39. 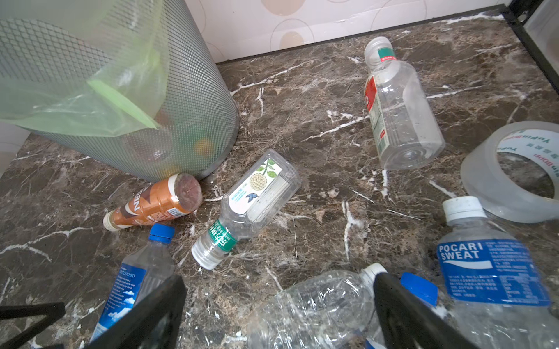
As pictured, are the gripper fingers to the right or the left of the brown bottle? right
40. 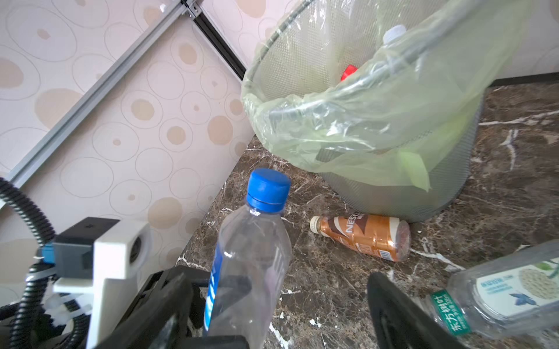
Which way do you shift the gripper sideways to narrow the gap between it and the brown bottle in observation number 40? right
